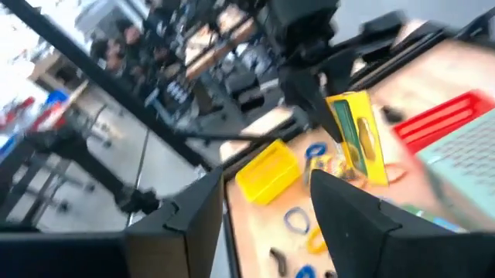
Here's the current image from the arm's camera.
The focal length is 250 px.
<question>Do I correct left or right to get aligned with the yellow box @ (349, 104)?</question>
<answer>Should be right.</answer>
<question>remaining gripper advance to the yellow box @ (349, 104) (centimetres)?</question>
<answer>About 10.3 centimetres along the axis.</answer>
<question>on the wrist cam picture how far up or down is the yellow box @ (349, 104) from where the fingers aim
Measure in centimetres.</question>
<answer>A correction of 1.0 centimetres up.</answer>
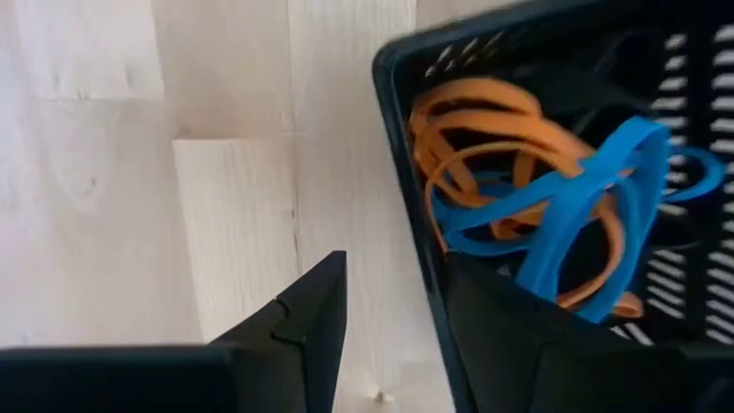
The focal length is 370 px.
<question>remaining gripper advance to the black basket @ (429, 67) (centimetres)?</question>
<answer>About 1.6 centimetres along the axis.</answer>
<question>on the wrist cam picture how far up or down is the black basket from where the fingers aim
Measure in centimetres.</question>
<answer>A correction of 5.5 centimetres up.</answer>
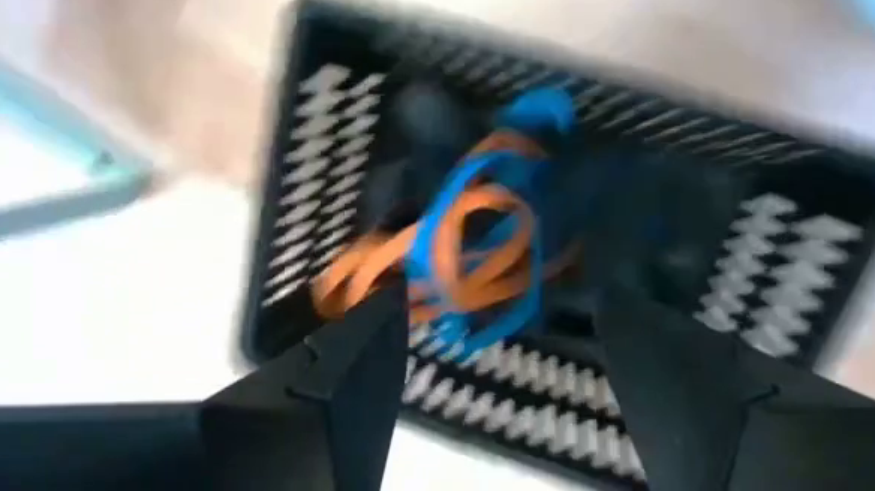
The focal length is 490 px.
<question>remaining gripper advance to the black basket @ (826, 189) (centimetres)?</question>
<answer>About 2.9 centimetres along the axis.</answer>
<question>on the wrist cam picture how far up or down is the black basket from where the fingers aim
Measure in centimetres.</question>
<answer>A correction of 1.7 centimetres up.</answer>
